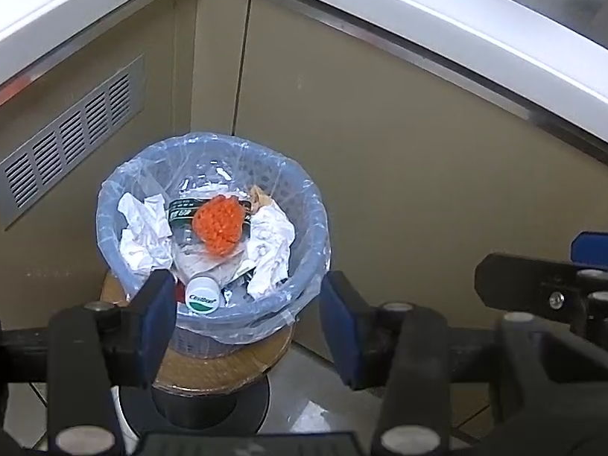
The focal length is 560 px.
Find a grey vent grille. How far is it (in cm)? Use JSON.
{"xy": [21, 181], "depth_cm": 50.8}
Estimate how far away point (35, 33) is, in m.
0.409
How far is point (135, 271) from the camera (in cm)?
54.7
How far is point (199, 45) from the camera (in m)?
0.685
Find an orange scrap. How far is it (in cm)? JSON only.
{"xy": [219, 217], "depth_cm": 55.6}
